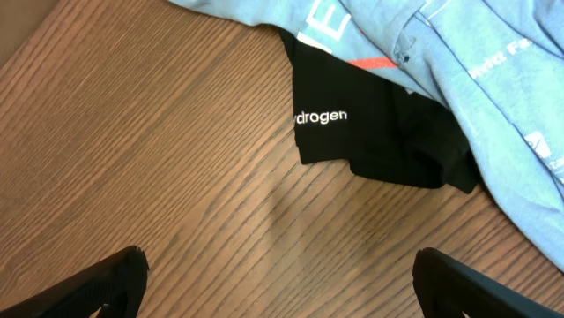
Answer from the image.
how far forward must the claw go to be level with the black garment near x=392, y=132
130 mm

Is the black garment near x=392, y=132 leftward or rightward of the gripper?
right

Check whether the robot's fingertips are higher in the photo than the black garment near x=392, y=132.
no

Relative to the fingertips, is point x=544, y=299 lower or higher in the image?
lower

